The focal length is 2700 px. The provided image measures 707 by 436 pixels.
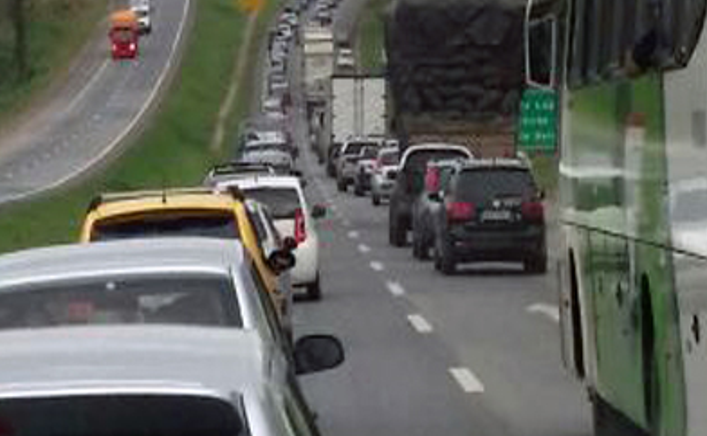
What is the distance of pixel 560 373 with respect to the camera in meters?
22.0

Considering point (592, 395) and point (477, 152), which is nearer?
point (592, 395)

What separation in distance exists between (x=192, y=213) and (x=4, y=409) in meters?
13.3

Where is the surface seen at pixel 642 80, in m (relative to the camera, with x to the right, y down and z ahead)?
(1.34, -0.64, 12.57)

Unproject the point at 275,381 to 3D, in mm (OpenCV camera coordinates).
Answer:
(-151, 314, 5197)

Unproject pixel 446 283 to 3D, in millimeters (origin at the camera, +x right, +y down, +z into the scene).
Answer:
(1250, 886, 36468)

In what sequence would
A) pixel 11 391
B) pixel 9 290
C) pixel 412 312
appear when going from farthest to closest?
pixel 412 312, pixel 9 290, pixel 11 391

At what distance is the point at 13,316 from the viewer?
10.3m

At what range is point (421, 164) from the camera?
4888cm

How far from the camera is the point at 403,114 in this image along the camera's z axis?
5489 cm

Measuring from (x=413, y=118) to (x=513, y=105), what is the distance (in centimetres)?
211

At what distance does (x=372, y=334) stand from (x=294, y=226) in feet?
19.8

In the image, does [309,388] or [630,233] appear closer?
[630,233]

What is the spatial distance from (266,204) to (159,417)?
2851 centimetres

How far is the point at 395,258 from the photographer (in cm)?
4439

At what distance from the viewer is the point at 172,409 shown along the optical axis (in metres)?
4.57

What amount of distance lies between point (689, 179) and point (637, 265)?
1939 mm

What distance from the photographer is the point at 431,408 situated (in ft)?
63.5

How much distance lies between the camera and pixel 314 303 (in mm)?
32541

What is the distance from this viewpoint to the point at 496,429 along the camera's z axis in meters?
17.8

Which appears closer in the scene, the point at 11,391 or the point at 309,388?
the point at 11,391

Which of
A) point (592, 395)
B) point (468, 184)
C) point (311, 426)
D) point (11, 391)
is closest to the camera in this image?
point (11, 391)

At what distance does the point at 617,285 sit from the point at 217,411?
939 centimetres
